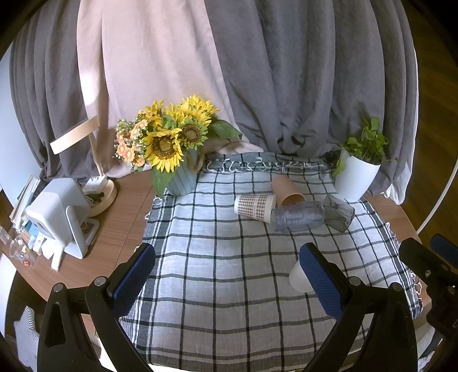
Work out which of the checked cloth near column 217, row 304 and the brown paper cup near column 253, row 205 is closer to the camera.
The checked cloth
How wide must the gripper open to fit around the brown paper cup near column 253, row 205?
Roughly 5.8 cm
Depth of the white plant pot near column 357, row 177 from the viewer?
Roughly 40.7 cm
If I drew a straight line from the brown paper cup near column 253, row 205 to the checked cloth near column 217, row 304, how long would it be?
Roughly 23.0 cm
